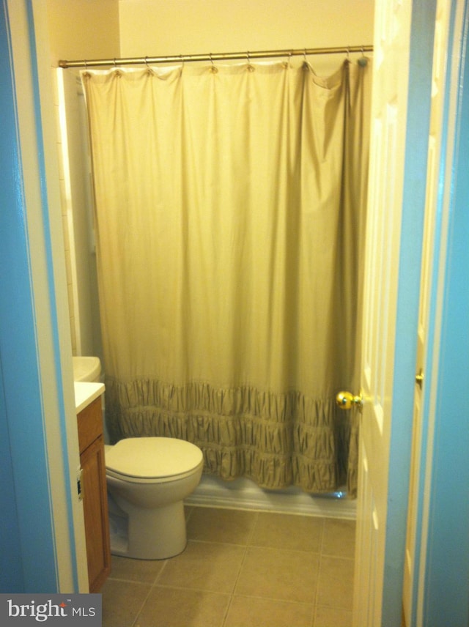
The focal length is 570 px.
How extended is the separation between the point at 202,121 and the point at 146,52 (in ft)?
2.08

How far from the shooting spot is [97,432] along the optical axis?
6.64ft

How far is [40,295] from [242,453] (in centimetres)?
196

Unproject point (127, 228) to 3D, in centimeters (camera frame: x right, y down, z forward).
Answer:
(-50, -40, 264)

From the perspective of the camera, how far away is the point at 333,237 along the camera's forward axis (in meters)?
2.44

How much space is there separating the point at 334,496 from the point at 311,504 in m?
0.12

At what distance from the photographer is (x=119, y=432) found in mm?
2871

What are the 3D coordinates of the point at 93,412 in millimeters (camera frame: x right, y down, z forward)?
(-493, 347, 1988)

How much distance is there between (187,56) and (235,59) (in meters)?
0.25

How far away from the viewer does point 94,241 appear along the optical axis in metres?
2.77

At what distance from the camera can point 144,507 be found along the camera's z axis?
7.80ft

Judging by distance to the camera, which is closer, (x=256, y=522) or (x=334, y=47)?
(x=334, y=47)

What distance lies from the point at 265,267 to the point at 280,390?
563mm

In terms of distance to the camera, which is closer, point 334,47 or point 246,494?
point 334,47

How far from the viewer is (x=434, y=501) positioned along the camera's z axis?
0.89 m

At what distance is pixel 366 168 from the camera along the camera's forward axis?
2.39 meters

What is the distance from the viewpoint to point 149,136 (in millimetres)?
2549

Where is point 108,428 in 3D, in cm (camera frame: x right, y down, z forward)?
(-63, 58, 286)

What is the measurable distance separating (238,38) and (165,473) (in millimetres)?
2020

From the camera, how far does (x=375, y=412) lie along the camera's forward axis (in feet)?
3.94
